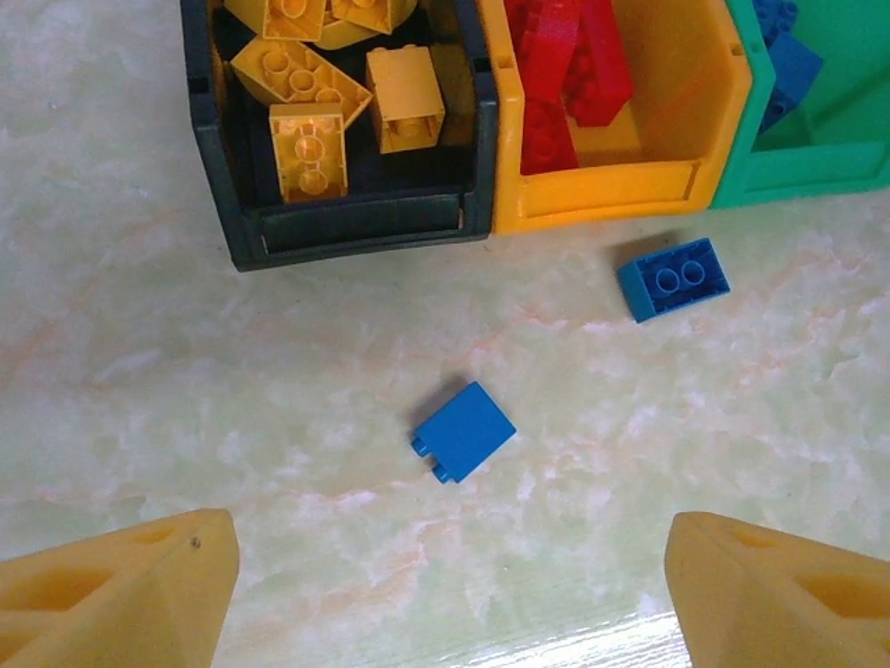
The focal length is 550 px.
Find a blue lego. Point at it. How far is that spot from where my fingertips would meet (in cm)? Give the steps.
Where the fingertips would meet: at (451, 504), depth ≈ 9.5 cm
Blue lego: at (467, 427), depth ≈ 25.9 cm
Ahead = object depth - fingertip depth = 25.9 - 9.5 = 16.4 cm
Right of the fingertips ≈ 1.0 cm
Down from the fingertips ≈ 1.5 cm
Distance = √(ahead² + right² + down²) = √(16.4² + 1.0² + 1.5²) = 16.5 cm
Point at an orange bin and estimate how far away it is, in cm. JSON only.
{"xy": [665, 131], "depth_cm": 29.8}
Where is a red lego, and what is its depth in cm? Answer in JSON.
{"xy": [598, 89], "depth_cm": 28.7}
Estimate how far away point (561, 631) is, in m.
0.261
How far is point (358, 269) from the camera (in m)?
0.281
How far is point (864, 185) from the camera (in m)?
0.306
